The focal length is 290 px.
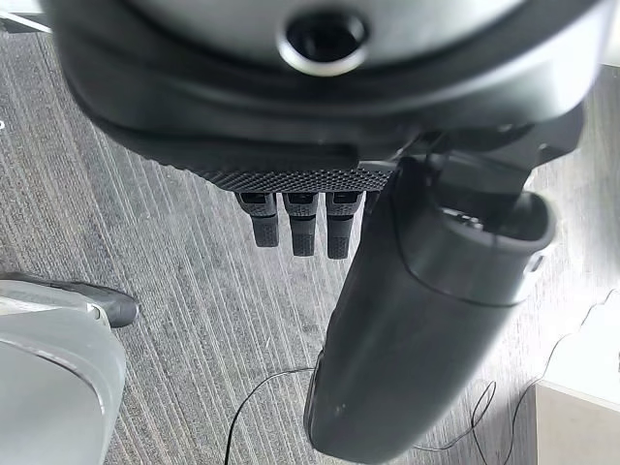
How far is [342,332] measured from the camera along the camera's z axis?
2.95 inches

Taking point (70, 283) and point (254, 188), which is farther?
point (70, 283)

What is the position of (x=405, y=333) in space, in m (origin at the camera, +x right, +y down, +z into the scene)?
(0.018, 0.020, 0.067)

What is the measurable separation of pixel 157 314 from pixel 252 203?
1.732 ft

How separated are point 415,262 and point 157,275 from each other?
60.5cm

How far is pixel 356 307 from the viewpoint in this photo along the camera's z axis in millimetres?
71

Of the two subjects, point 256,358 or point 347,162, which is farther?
point 256,358

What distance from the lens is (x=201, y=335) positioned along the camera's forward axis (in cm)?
60.5

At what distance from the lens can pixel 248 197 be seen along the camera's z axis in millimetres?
134

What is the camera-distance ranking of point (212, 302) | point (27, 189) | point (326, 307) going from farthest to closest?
point (326, 307) → point (212, 302) → point (27, 189)

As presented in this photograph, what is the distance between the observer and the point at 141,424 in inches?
22.11

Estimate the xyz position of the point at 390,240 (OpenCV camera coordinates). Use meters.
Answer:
(0.015, -0.001, 0.064)

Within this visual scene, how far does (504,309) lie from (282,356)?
0.700 m

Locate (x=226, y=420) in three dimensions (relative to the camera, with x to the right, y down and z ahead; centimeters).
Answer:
(-21.3, 38.6, 64.0)

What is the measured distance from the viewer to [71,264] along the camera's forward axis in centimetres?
49.4

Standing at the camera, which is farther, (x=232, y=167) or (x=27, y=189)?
(x=27, y=189)

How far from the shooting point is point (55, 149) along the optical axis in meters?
0.474

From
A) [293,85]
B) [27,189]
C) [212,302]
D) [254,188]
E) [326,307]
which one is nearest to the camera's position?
[293,85]

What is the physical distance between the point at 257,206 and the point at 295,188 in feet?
0.162

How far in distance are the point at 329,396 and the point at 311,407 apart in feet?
0.037

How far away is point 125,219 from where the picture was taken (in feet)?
1.728

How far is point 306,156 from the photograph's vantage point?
0.061 m

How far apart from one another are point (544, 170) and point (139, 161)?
160.3 centimetres
